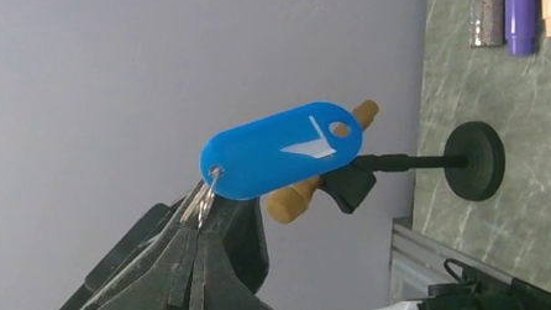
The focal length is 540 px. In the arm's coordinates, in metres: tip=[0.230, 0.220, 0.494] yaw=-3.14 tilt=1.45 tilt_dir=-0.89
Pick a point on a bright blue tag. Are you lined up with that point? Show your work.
Bright blue tag: pixel (283, 148)
Spot straight below the gripper: right of the image
Error right in the image ~ -0.005 m
Error up in the image ~ 0.025 m
Image right, in the arm's axes = (cos(yaw), sin(yaw)) = (cos(-3.14), sin(-3.14)) = (-1.000, -0.002)
Image up, in the arm's axes = (-sin(yaw), cos(yaw)) = (0.002, -1.000)
Move = error right * image right + error up * image up = -0.005 * (-1.000, -0.002) + 0.025 * (0.002, -1.000) = (0.005, -0.025) m
Goal = tip + move = (0.230, 0.220) + (0.005, -0.025) = (0.235, 0.195) m
Distance to move = sqrt(0.005**2 + (-0.025)**2) = 0.025 m
Lined up (within 0.02 m)? 0.025 >= 0.02, so no
